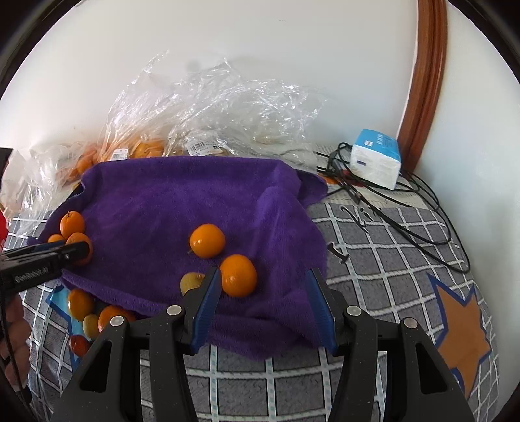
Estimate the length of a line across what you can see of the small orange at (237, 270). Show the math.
Physical size ≈ 3.5 cm
Endpoints: (235, 254), (242, 297)
Size in pixels = sqrt((242 - 235)^2 + (297 - 254)^2) = 44 px
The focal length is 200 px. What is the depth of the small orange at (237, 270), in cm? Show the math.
Depth = focal length * physical size / size in pixels = 200 * 3.5 / 44 = 15.9 cm
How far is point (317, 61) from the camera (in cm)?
29.2
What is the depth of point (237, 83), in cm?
29.1
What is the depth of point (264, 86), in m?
0.262
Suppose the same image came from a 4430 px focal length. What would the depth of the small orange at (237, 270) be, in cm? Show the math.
Depth = focal length * physical size / size in pixels = 4430 * 3.5 / 44 = 352.4 cm
